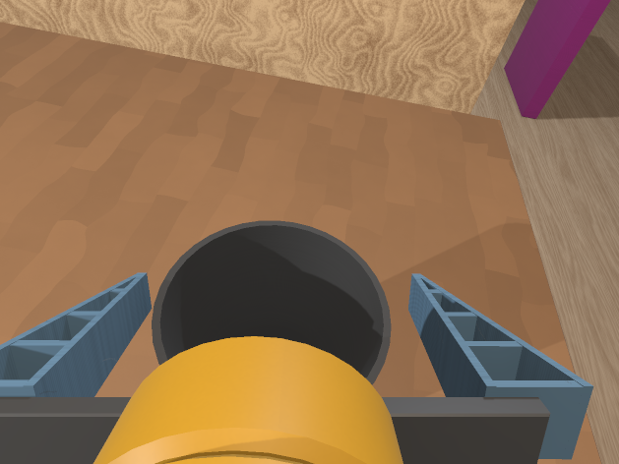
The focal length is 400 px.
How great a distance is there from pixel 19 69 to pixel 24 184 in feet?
0.621

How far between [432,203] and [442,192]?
0.022m

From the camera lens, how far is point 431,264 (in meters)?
0.310

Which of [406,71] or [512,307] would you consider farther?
[406,71]

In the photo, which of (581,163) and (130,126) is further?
(581,163)

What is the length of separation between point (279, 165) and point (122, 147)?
142 mm

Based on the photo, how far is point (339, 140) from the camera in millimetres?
405

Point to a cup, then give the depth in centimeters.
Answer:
(275, 295), 21.4 centimeters

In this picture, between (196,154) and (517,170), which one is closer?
(196,154)

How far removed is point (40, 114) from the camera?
0.375 metres

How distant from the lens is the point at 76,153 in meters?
0.345

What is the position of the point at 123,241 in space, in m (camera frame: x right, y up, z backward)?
(-0.136, -0.007, -0.290)

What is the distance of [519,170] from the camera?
60.87 inches

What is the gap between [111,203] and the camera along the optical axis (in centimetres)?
31.3

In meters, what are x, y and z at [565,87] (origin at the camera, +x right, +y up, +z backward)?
(1.351, 0.762, -2.089)

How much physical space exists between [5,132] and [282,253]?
0.318 meters

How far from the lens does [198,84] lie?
443mm

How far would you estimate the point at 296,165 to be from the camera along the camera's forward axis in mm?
370
